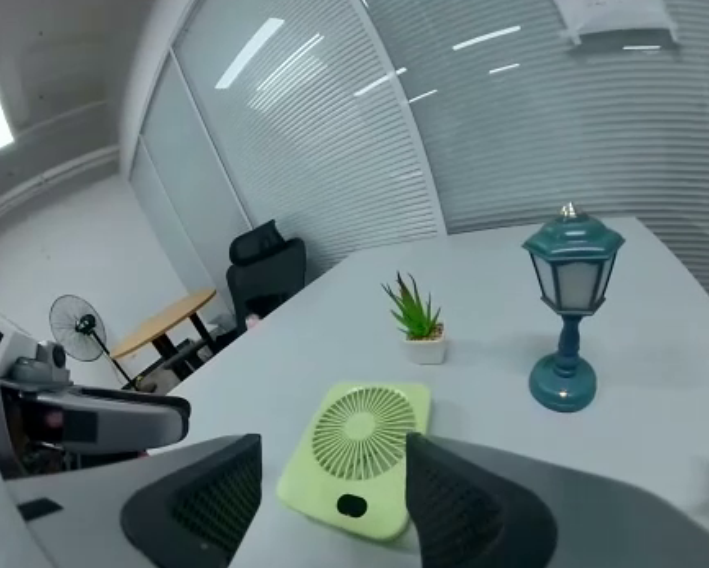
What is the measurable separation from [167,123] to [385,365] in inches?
85.66

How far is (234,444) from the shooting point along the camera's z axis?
0.229 feet

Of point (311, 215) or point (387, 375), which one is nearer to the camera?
point (387, 375)

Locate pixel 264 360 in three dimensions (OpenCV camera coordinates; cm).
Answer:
(-19.1, 16.3, 48.8)

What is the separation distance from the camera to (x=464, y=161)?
0.724 m

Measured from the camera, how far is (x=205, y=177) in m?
1.453

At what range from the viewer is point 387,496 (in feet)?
0.510

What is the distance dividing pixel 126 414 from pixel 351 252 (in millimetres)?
1064

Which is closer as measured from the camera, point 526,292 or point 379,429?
point 379,429

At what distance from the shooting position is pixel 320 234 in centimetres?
117.5

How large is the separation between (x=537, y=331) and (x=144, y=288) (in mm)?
3565

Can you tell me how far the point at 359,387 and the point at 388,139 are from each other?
820 mm

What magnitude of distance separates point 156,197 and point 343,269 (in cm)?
243.4

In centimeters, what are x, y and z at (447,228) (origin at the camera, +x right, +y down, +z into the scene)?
(32.7, -19.8, 85.6)

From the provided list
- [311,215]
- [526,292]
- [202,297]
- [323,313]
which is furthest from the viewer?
[202,297]

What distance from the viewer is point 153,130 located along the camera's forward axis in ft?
4.979

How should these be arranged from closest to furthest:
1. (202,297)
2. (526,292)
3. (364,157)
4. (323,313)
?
(526,292)
(323,313)
(364,157)
(202,297)

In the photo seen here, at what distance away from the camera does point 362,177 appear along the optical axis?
926 millimetres

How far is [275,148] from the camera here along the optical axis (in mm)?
1061

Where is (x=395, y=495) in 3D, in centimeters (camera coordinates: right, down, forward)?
(3.7, 16.5, 15.5)

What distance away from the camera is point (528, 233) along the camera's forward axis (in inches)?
24.34

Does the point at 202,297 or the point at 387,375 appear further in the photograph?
the point at 202,297

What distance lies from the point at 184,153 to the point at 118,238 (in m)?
1.851
